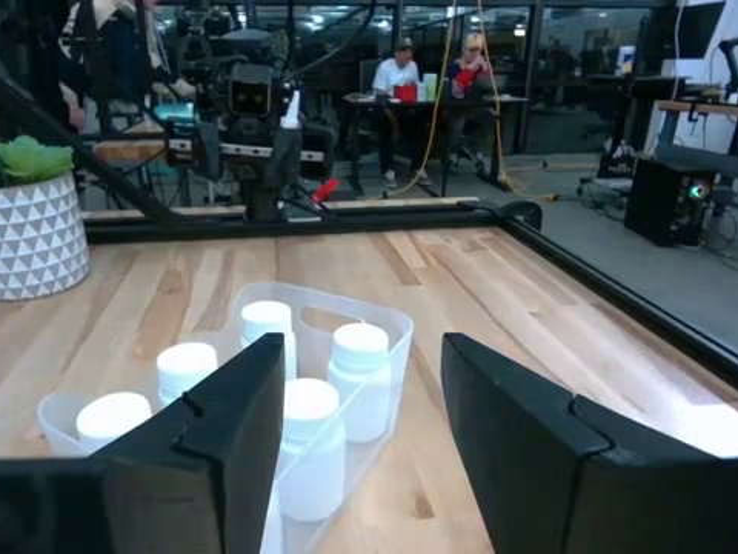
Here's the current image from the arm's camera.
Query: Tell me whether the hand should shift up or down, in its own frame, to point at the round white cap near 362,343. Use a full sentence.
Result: In the gripper frame, pointing straight at the round white cap near 362,343 requires the gripper to move down.
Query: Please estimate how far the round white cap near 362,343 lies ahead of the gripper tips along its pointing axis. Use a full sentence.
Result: The forward distance from the fingertips along the gripper's pointing direction to the round white cap near 362,343 is 0.186 m.
